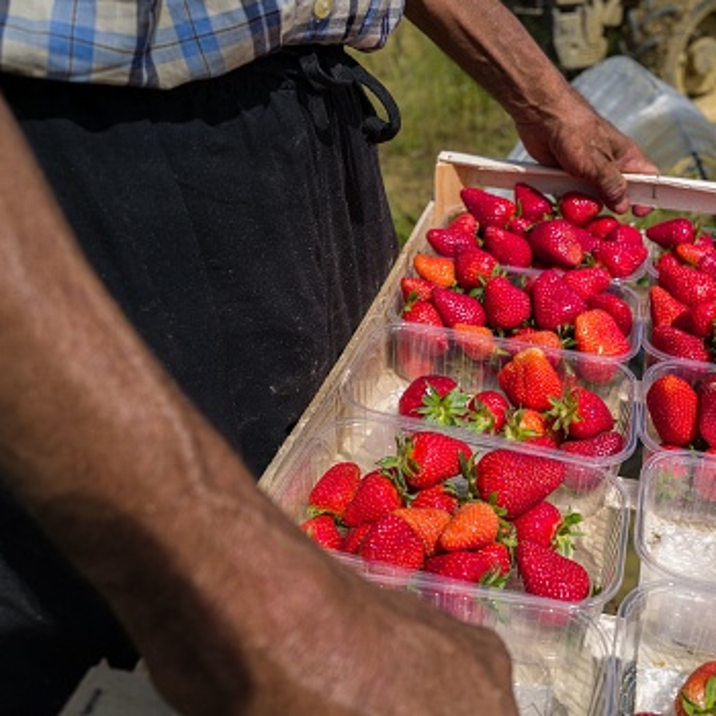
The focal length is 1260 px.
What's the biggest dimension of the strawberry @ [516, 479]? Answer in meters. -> 0.051 meters.
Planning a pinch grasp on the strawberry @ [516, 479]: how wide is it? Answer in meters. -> 0.036 meters.
